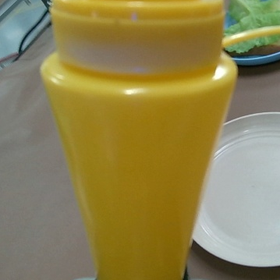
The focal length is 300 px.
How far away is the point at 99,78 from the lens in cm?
5.9

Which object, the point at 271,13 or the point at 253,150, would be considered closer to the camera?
the point at 253,150

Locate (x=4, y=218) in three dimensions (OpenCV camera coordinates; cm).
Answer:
(-22.1, 12.9, 50.9)

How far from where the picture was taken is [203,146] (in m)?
0.07

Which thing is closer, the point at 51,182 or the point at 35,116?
the point at 51,182

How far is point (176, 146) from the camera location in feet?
0.20

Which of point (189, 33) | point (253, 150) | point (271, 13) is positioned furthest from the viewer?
point (271, 13)

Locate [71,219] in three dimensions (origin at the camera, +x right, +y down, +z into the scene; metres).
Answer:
(-0.099, 0.115, 0.442)

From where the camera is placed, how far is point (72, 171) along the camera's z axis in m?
0.07

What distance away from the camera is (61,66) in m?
0.06

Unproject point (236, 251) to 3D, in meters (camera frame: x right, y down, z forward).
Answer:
(0.098, 0.113, 0.292)

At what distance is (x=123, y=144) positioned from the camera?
0.06 metres

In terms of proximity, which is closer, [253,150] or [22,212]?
[253,150]

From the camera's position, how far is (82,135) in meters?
0.06

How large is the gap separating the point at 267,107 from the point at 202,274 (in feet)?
0.82

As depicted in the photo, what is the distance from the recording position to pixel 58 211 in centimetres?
46.6

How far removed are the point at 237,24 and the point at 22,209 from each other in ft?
1.55

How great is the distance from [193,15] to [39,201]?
0.49 meters

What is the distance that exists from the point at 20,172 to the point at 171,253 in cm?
54.9

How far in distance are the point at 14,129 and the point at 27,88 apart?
150 millimetres

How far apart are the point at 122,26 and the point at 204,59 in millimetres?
18

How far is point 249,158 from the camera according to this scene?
14.45 inches

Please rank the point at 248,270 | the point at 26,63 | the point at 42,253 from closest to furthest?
the point at 248,270
the point at 42,253
the point at 26,63
